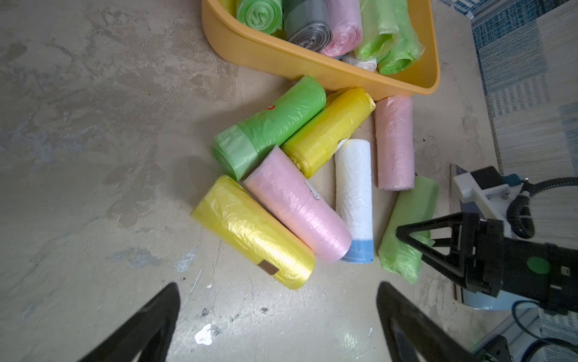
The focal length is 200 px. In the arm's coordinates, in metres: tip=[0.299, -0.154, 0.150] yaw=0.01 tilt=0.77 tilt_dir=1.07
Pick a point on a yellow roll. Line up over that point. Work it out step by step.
Yellow roll: pixel (253, 231)
Where the gripper would land: (225, 250)
Gap right in the image ≈ 0.016 m
Gap up in the image ≈ 0.020 m
Image right, in the arm's axes = (cos(yaw), sin(yaw)) = (cos(0.01), sin(0.01)) = (1.000, 0.010)
Image up, in the arm's axes = (-sin(yaw), cos(yaw)) = (-0.010, 1.000)
Move = gap right · image right + gap up · image up = 0.016 · (1.000, 0.010) + 0.020 · (-0.010, 1.000) = (0.016, 0.020) m
Goal = tip + move = (0.299, -0.154) + (0.016, 0.020) = (0.315, -0.134) m
Distance to move = √(0.016² + 0.020²) = 0.026 m
Lined up to begin with (within 0.02 m)? 0.026 ≥ 0.02, so no
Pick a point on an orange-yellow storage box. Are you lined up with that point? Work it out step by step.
Orange-yellow storage box: pixel (282, 59)
Where the gripper would land: (225, 250)
Gap right in the image ≈ 0.039 m
Gap up in the image ≈ 0.182 m
Image right, in the arm's axes = (cos(yaw), sin(yaw)) = (cos(0.01), sin(0.01)) = (1.000, 0.010)
Image up, in the arm's axes = (-sin(yaw), cos(yaw)) = (-0.010, 1.000)
Move = gap right · image right + gap up · image up = 0.039 · (1.000, 0.010) + 0.182 · (-0.010, 1.000) = (0.037, 0.182) m
Goal = tip + move = (0.299, -0.154) + (0.037, 0.182) = (0.336, 0.028) m
Distance to move = √(0.037² + 0.182²) = 0.186 m
Lined up (within 0.02 m)? 0.186 ≥ 0.02, so no
